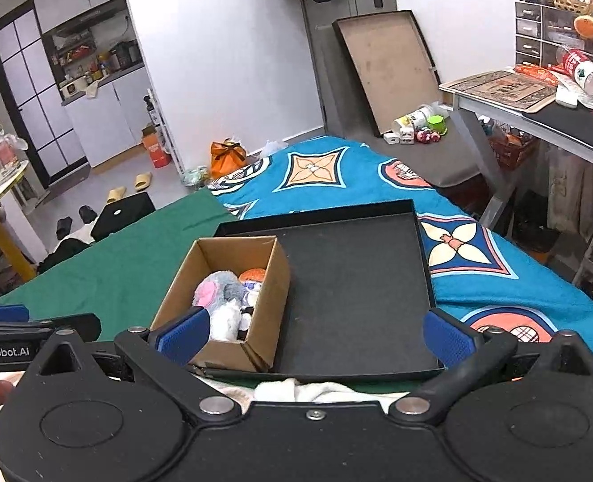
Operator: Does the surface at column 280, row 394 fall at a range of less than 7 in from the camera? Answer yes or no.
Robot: no
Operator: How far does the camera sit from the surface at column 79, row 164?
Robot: about 272.4 cm
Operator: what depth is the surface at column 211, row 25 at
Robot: about 136.8 cm
